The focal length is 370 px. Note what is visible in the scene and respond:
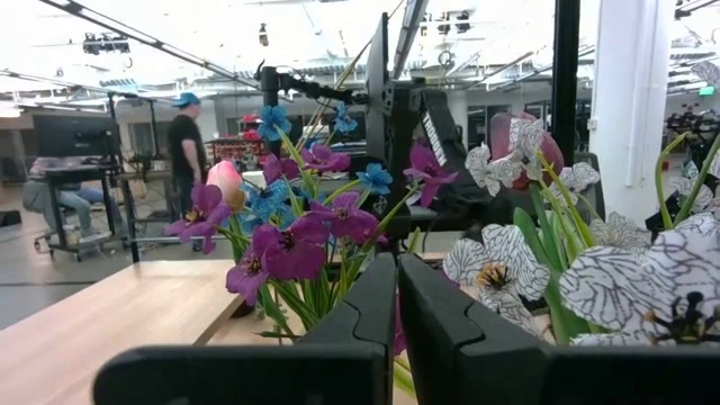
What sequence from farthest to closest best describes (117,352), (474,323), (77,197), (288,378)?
(77,197) > (117,352) > (474,323) > (288,378)

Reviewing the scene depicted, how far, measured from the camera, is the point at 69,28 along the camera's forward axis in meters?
3.700

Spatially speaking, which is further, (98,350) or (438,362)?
(98,350)

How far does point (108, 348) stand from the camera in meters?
0.290

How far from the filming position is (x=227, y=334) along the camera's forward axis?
22.61 inches

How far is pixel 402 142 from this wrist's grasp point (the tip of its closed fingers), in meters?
0.597

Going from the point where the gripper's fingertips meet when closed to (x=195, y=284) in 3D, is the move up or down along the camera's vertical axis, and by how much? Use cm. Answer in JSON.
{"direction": "down", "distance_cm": 7.1}

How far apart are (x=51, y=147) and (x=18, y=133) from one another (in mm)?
745

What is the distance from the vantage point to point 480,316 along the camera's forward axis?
6.7 cm

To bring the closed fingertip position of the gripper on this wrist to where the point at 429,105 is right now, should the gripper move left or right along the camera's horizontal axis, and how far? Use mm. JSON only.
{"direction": "right", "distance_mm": 94}

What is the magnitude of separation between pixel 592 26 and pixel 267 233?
414.7 cm

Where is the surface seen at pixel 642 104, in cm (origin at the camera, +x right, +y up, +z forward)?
(246.7, 89.4, 317.6)

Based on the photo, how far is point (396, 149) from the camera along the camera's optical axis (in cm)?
68.9

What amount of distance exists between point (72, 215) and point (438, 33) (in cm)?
421.4

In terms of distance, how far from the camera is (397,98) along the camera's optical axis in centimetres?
64.3

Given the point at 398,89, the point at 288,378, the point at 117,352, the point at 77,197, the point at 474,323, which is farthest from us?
the point at 77,197

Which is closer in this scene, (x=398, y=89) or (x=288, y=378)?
(x=288, y=378)

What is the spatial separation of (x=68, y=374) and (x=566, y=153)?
2.475 ft

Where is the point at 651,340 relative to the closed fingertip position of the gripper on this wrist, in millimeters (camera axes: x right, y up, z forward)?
(102, -33, 30)

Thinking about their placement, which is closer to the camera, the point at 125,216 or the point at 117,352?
the point at 117,352

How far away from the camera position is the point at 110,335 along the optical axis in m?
0.310

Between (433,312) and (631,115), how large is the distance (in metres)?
4.028

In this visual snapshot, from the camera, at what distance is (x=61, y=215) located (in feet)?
11.214

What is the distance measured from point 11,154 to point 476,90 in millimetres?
4904

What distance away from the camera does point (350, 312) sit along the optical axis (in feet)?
0.227

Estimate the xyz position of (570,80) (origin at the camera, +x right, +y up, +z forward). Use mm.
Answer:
(357, 215, 620)

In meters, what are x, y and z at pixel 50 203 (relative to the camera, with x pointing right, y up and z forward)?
(-2.893, 0.022, 3.327)
